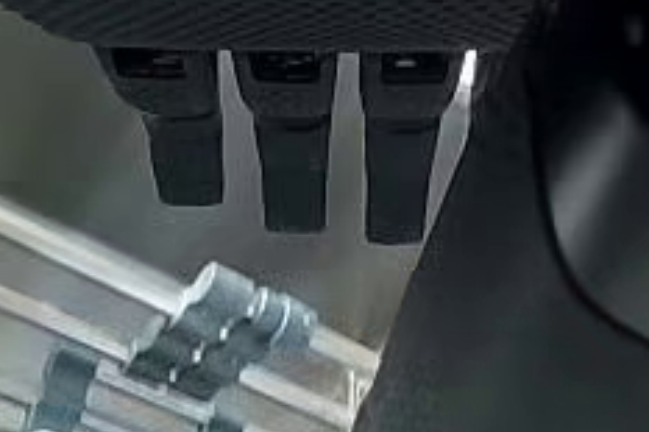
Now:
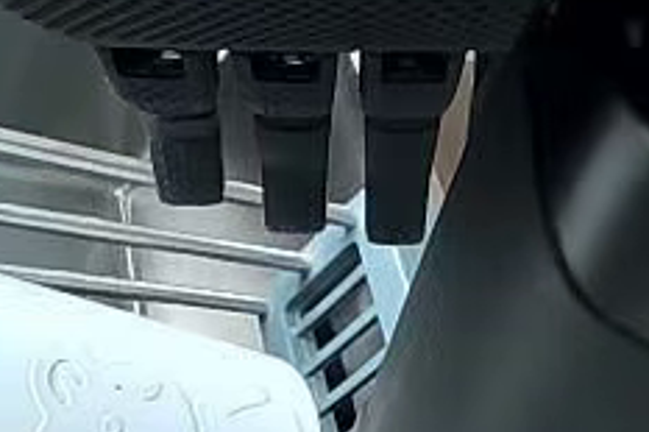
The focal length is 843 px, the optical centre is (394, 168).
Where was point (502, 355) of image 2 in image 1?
on the gripper
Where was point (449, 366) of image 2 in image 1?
on the gripper
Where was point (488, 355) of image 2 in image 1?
on the gripper
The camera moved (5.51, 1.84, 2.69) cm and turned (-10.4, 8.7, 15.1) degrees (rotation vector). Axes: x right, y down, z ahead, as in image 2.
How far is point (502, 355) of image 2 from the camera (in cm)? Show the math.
Same point in image 1: it moves with the camera, so can't triangulate
Estimated depth ≈ 6.9 cm
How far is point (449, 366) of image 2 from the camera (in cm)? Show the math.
Same point in image 1: it moves with the camera, so can't triangulate
Estimated depth ≈ 7.4 cm
